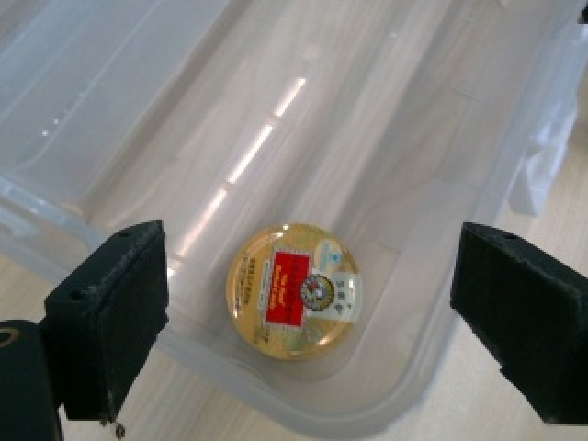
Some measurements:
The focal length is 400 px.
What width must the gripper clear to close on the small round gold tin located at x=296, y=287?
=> About 6.8 cm
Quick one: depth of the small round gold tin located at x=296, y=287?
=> About 20.1 cm
